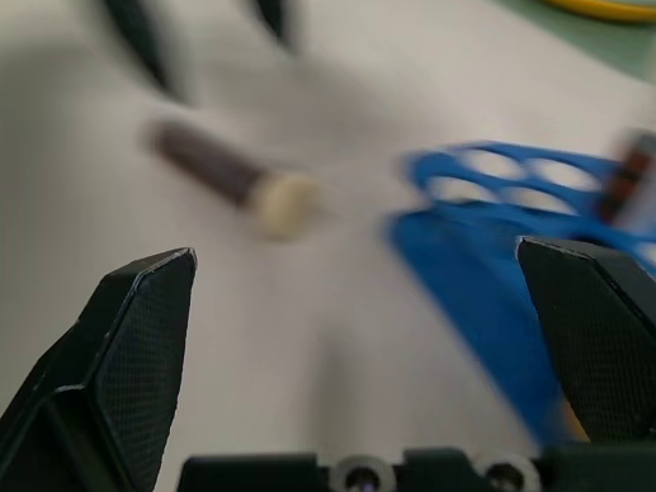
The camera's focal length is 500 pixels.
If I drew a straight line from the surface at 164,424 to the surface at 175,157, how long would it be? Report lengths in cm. 20.4 cm.
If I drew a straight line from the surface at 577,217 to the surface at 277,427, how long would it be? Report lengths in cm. 15.8 cm.
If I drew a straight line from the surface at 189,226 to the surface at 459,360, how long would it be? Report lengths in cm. 13.1 cm.
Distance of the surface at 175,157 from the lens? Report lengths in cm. 26.1 cm.
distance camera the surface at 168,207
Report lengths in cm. 23.8 cm.
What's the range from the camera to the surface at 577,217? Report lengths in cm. 22.4 cm.
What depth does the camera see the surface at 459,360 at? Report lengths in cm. 19.7 cm.
